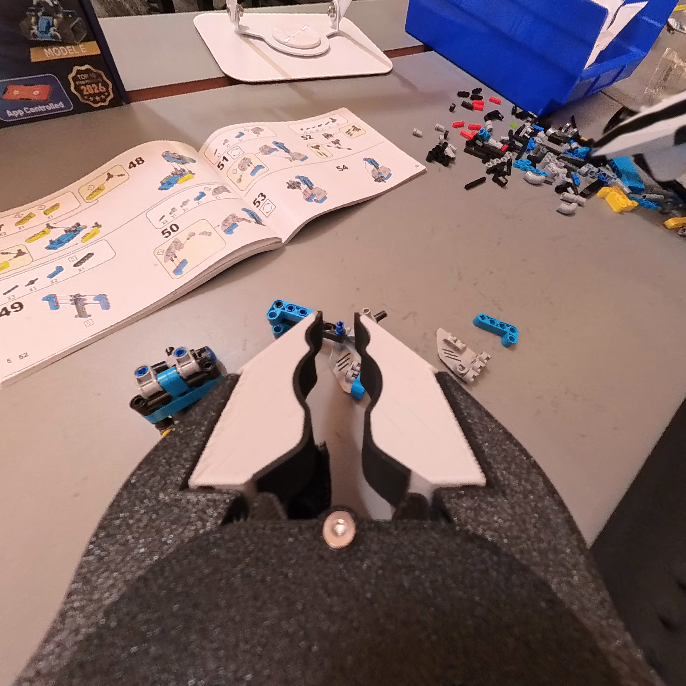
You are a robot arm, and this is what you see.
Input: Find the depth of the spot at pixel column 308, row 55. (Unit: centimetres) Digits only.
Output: 36.0
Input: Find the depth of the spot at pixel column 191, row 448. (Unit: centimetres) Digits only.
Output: 7.0
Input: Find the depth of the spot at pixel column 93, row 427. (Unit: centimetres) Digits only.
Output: 15.4
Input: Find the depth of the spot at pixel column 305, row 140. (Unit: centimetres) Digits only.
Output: 28.2
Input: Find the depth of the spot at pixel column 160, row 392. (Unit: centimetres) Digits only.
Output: 13.1
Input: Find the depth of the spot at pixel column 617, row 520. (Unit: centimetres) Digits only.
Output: 16.5
